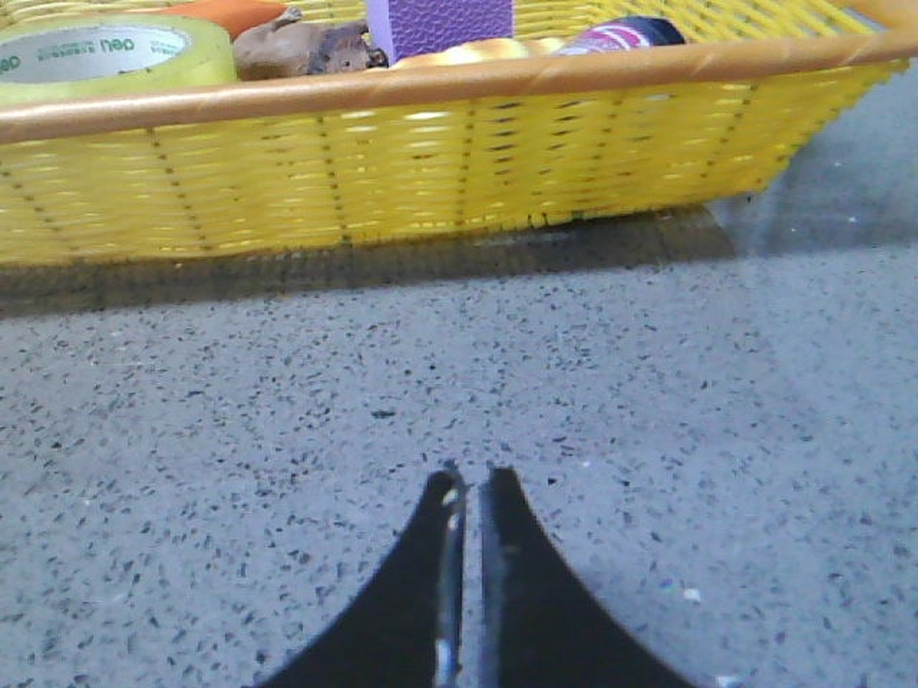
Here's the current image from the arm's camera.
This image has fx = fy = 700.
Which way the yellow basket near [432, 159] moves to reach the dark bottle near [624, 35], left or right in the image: right.
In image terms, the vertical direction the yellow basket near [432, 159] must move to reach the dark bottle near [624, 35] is up.
